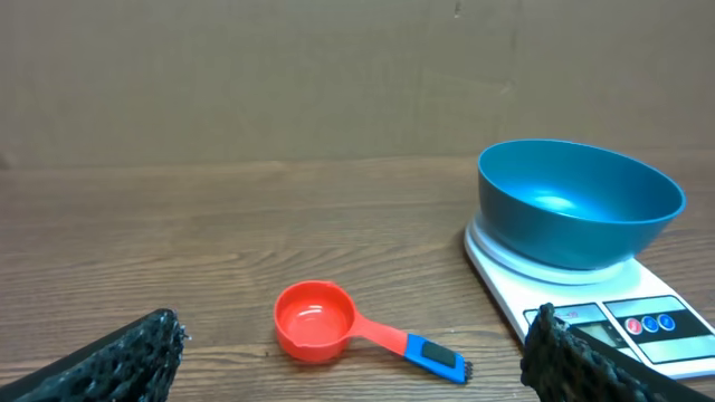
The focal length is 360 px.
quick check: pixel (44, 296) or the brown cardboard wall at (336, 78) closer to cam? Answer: pixel (44, 296)
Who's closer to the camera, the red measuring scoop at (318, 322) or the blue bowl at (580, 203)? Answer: the red measuring scoop
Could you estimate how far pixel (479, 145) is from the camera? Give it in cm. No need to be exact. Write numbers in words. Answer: sixty-four centimetres
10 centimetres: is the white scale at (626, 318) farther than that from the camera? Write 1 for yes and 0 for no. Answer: 1
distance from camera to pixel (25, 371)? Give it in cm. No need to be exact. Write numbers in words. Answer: twenty-seven centimetres
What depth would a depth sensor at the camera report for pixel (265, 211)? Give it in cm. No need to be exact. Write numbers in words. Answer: forty-seven centimetres
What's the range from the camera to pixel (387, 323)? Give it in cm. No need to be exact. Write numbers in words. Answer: thirty-one centimetres
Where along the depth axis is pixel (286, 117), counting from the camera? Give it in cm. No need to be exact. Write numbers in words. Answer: fifty-eight centimetres
